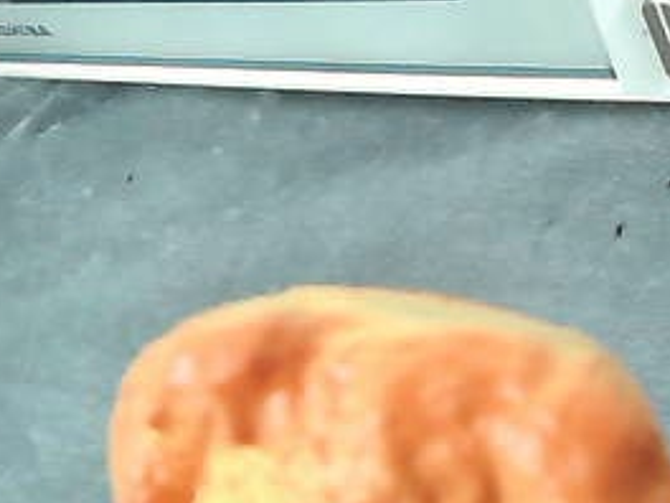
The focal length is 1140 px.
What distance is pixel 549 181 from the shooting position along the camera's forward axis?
0.39 meters

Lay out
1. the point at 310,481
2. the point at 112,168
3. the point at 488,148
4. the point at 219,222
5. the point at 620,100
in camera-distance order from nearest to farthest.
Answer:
the point at 310,481
the point at 620,100
the point at 488,148
the point at 219,222
the point at 112,168

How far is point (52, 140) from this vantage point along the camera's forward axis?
52.4 cm

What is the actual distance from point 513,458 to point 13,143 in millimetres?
483

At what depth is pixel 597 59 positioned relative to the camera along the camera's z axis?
13.99 inches

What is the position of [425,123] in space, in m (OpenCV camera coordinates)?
(0.033, -0.047, 0.430)

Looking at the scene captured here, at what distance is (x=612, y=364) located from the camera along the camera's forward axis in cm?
9.2

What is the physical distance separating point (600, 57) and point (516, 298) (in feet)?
0.26

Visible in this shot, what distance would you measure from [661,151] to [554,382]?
1.008 feet

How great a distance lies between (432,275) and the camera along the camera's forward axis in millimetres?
393

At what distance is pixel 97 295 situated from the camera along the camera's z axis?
461 millimetres

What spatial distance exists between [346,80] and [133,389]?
0.34m

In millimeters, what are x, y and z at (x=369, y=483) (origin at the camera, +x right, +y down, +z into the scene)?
(2, 17, 83)

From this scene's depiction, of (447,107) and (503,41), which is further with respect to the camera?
(447,107)

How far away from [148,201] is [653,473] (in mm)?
406

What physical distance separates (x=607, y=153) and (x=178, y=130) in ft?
0.62

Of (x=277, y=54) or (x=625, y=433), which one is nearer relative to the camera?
(x=625, y=433)

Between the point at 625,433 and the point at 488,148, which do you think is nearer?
the point at 625,433

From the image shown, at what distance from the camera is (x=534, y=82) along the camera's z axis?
1.232 ft

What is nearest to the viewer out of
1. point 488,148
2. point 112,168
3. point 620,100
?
point 620,100

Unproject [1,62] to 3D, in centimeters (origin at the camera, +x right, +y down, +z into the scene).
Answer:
(-14.3, -8.0, 51.2)

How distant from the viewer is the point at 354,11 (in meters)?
0.39

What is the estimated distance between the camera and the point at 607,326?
35.3 centimetres
